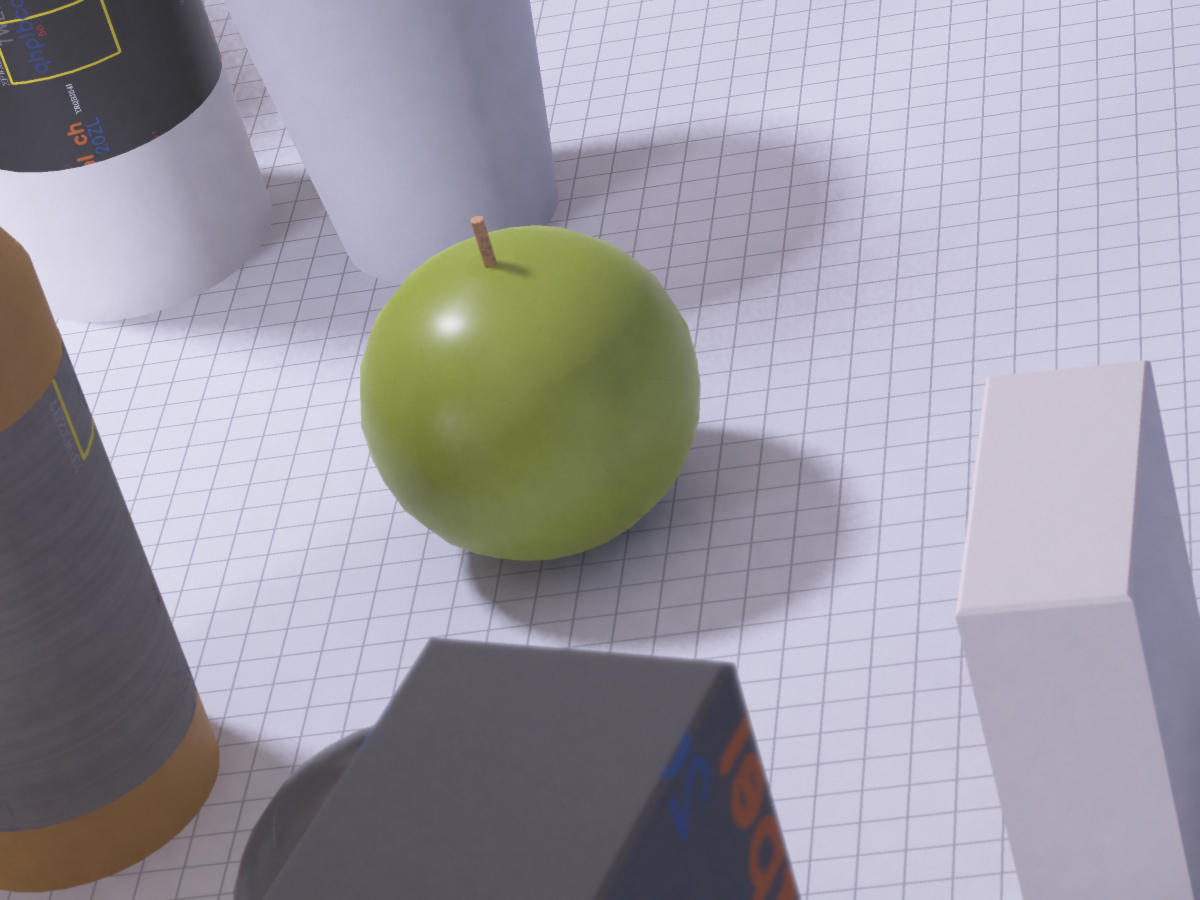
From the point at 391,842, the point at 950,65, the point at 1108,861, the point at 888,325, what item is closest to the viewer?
the point at 391,842

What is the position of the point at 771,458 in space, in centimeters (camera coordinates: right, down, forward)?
(3.4, 0.2, 76.8)

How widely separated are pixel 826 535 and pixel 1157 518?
0.120m

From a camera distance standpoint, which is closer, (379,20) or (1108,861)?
(1108,861)

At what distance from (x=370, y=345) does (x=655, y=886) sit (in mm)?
343

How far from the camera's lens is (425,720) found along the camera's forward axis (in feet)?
1.406

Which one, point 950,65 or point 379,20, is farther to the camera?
point 950,65

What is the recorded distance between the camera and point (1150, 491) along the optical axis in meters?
0.629

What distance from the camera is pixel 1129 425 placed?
2.069 ft

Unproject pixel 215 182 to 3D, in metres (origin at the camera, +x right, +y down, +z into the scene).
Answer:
(-0.085, -0.059, 0.863)

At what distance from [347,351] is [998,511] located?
247mm

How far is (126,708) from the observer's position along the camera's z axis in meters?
0.700

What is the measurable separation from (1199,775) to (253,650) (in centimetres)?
19.7

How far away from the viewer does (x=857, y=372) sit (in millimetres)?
785

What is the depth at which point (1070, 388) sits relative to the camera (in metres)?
0.643

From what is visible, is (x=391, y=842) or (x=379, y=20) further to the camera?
(x=379, y=20)

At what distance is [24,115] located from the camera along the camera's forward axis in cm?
83.9

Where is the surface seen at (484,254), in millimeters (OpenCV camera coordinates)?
(-22, -36, 732)

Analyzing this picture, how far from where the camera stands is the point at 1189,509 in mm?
724

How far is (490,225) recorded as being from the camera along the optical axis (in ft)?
2.769

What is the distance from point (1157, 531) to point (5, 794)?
0.698 feet

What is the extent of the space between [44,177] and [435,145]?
0.089 m

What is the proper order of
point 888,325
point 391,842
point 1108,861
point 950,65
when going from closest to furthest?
1. point 391,842
2. point 1108,861
3. point 888,325
4. point 950,65
